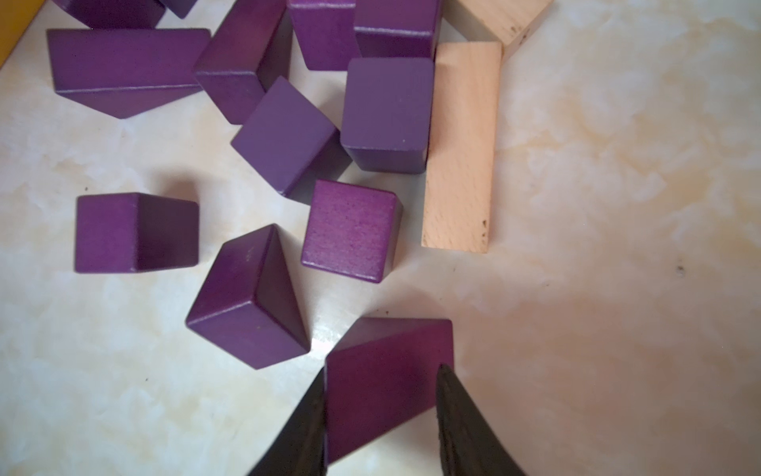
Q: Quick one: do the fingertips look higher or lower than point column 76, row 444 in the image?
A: Higher.
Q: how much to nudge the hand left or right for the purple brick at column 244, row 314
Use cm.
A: Left by 5.2 cm.
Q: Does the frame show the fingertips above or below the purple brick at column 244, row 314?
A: Below.
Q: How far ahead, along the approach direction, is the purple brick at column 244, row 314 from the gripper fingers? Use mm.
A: Approximately 11 mm.
